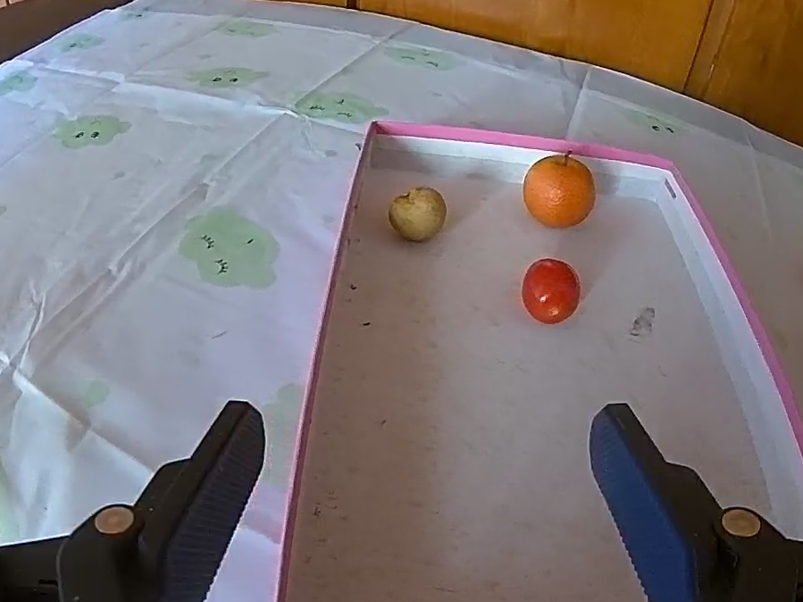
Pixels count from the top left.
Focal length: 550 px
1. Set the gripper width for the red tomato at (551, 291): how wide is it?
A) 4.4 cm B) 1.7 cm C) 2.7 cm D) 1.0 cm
C
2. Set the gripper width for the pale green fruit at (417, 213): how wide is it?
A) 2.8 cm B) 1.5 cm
A
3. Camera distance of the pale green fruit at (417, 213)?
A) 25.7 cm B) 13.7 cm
A
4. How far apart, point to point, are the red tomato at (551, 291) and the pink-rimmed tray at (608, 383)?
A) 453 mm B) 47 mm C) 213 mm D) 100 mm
B
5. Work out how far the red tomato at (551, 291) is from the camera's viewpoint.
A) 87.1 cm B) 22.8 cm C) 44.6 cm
B
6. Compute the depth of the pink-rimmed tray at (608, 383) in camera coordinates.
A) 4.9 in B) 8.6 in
B
